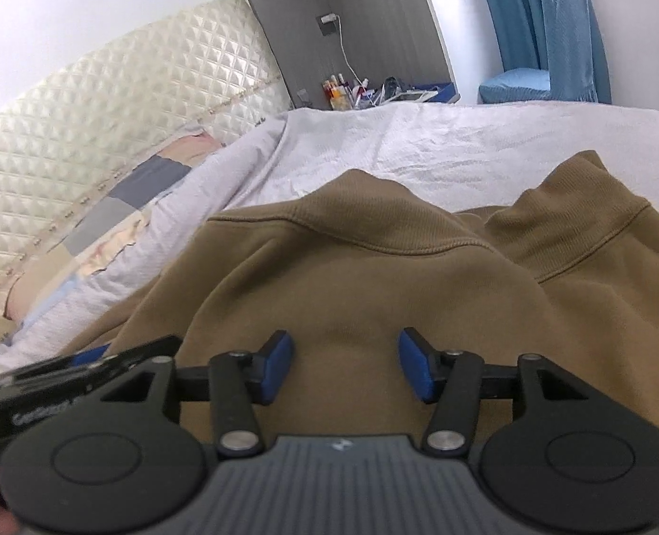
Prompt: How far away from the viewer does the ribbed hem at (386, 228) sit?
A: 0.05 m
B: 0.16 m
C: 0.07 m
D: 0.11 m
Response: B

Prompt: What's nearer the camera in this picture, pixel (128, 74) or pixel (501, 22)?
A: pixel (501, 22)
B: pixel (128, 74)
Response: B

Prompt: How much further from the lens than pixel (142, 387) is pixel (405, 13)?
A: 1.84 m
B: 0.55 m
C: 0.30 m
D: 1.01 m
Response: D

Prompt: camera to pixel (613, 49) distance pls
A: 0.26 m
B: 0.55 m
C: 2.52 m
D: 1.18 m
Response: D

